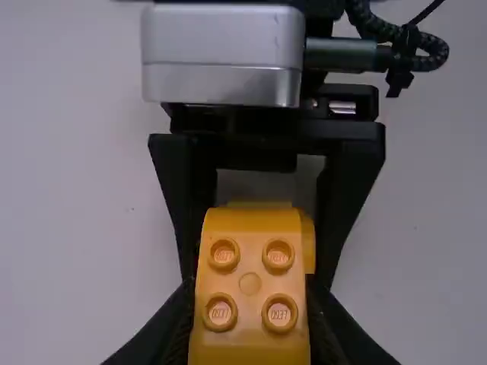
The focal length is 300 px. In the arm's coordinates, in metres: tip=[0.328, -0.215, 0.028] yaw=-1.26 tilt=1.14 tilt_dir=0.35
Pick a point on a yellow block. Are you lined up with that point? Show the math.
Yellow block: at (256, 250)
Spot straight below the gripper: (251, 293)
Offset right in the picture ~ 0.002 m
Offset up in the picture ~ 0.010 m
Picture right, in the arm's axes = (cos(yaw), sin(yaw)) = (cos(-1.26), sin(-1.26)) = (0.306, -0.952)
Picture up, in the arm's axes = (-sin(yaw), cos(yaw)) = (0.952, 0.306)
Move = offset right * picture right + offset up * picture up = 0.002 * (0.306, -0.952) + 0.010 * (0.952, 0.306) = (0.010, 0.001) m
Target = tip + move = (0.328, -0.215) + (0.010, 0.001) = (0.338, -0.214) m
Length of the move = sqrt(0.010**2 + 0.001**2) = 0.010 m
Lined up (within 0.02 m)? 0.010 < 0.02, so yes
